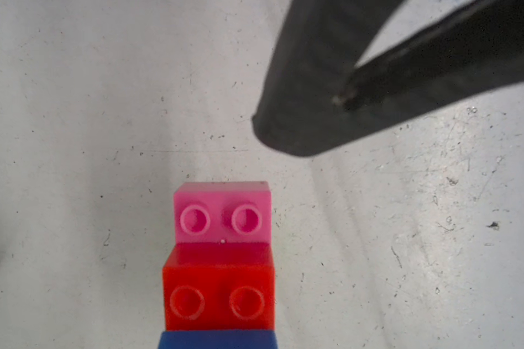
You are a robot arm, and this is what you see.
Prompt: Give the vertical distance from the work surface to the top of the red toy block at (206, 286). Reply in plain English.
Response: Its top is 11.5 cm up.

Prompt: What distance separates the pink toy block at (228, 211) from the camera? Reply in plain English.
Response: About 10.9 cm.

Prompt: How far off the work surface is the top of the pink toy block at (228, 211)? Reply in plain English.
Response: It reaches 10.0 cm.

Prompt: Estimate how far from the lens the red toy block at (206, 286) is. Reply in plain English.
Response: I'd estimate 9.5 cm.

